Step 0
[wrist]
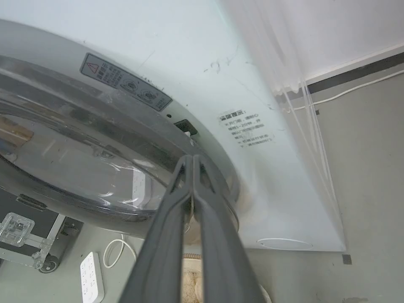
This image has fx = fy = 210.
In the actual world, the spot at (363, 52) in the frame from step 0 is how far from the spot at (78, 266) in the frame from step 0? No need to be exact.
Around 1448 millimetres.

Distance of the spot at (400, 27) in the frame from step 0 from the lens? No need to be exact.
Maybe 549 millimetres.

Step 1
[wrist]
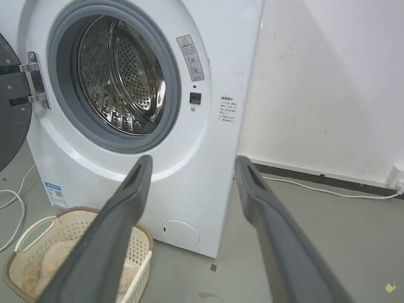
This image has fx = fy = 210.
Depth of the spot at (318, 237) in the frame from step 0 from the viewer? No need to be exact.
377 millimetres or so.

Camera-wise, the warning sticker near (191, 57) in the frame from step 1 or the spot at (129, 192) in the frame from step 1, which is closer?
The spot at (129, 192) in the frame from step 1 is the nearer one.

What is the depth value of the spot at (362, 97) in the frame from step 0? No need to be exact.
Looks like 661 millimetres.

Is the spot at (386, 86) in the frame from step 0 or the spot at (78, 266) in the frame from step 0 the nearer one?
The spot at (386, 86) in the frame from step 0 sits closer.

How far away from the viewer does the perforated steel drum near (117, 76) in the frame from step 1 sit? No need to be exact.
Roughly 670 millimetres from the viewpoint.

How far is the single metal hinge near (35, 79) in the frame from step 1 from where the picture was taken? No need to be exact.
Around 478 millimetres.

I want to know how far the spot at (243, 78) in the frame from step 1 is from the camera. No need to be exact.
The depth is 354 millimetres.

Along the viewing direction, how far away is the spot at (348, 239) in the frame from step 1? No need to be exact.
I'd estimate 739 millimetres.

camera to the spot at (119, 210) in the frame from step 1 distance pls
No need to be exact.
The spot at (119, 210) in the frame from step 1 sits about 78 millimetres away.

